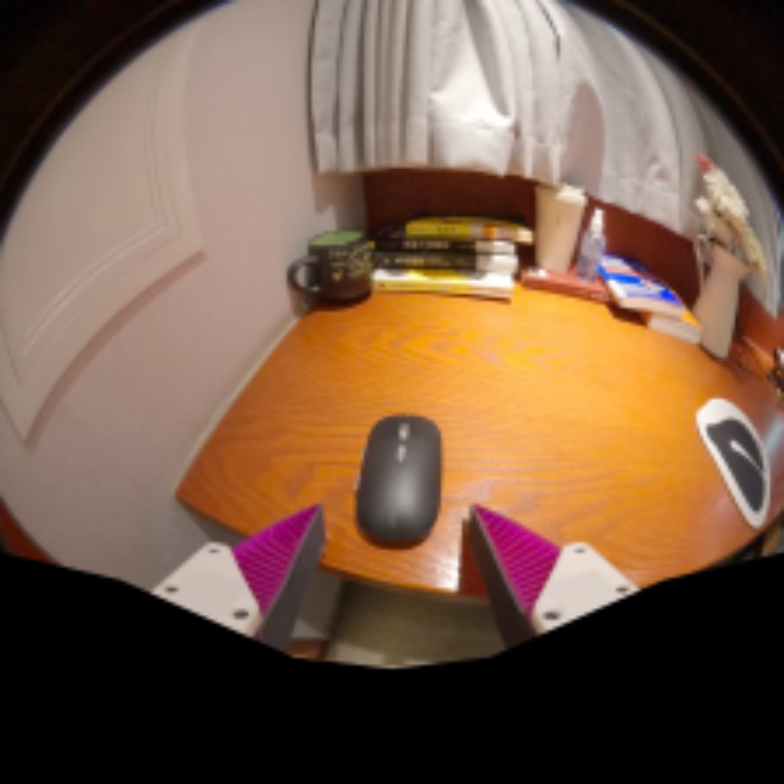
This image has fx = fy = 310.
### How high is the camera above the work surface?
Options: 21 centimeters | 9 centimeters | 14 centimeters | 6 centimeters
21 centimeters

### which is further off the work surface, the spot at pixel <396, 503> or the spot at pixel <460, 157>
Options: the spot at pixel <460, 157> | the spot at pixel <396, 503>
the spot at pixel <460, 157>

